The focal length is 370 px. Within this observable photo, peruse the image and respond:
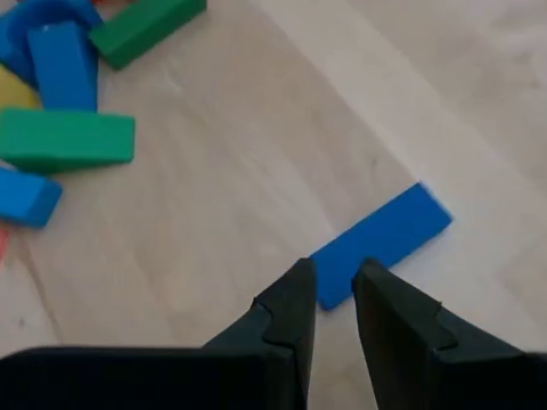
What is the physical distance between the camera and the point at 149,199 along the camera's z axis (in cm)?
20.4

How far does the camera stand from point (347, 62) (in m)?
0.216

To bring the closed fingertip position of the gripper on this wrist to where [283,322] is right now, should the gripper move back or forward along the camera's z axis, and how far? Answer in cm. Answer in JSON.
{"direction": "back", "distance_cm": 4.2}

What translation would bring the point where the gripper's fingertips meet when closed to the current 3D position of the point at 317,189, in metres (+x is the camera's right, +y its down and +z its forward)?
(0.003, -0.027, 0.083)

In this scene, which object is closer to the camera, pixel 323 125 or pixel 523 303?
pixel 523 303

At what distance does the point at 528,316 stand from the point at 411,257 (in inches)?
2.17

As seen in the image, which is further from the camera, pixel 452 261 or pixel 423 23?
pixel 423 23

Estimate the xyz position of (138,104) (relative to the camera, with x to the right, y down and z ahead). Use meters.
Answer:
(-0.080, -0.060, 0.228)

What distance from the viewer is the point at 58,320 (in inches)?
7.40

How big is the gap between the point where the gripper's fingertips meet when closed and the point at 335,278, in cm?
5.4

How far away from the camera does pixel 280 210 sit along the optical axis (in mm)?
190

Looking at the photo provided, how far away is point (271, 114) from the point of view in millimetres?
211

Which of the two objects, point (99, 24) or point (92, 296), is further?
point (99, 24)

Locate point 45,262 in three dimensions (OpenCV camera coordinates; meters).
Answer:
(-0.118, 0.030, 0.200)

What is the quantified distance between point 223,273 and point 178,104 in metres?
0.107

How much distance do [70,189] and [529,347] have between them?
0.793 feet

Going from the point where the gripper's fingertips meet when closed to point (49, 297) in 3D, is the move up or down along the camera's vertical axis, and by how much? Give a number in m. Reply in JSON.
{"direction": "down", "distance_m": 0.028}

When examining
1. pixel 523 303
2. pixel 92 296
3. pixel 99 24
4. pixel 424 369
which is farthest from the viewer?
pixel 99 24

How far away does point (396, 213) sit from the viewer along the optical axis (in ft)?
0.542

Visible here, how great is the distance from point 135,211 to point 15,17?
0.137 meters

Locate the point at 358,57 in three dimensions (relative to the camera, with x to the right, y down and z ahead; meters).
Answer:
(0.051, -0.088, 0.216)

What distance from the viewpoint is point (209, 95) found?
0.223m

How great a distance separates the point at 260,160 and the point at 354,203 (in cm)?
5.6

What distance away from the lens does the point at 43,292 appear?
0.195m

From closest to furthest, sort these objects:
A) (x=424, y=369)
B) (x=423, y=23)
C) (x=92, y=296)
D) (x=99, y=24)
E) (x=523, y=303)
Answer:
(x=424, y=369) < (x=523, y=303) < (x=92, y=296) < (x=423, y=23) < (x=99, y=24)

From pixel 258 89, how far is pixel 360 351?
152 mm

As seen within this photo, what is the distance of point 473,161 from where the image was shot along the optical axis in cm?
18.2
